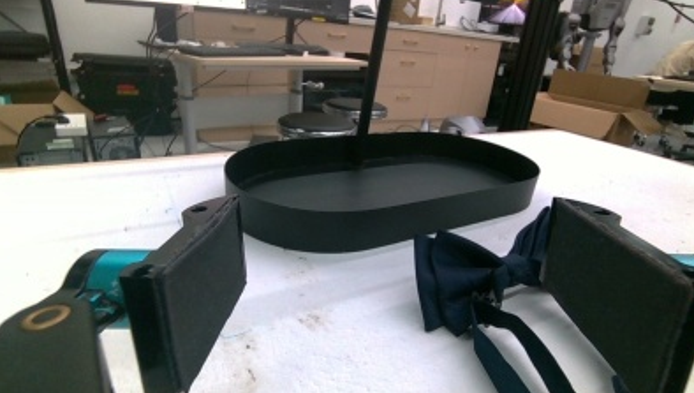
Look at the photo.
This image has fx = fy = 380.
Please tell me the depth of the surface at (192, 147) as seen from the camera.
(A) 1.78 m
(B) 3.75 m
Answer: (A)
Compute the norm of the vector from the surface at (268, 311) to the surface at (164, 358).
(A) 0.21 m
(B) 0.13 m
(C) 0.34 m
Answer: (B)
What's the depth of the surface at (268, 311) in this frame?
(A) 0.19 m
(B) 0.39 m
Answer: (A)
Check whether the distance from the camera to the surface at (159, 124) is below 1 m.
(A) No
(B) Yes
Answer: (A)
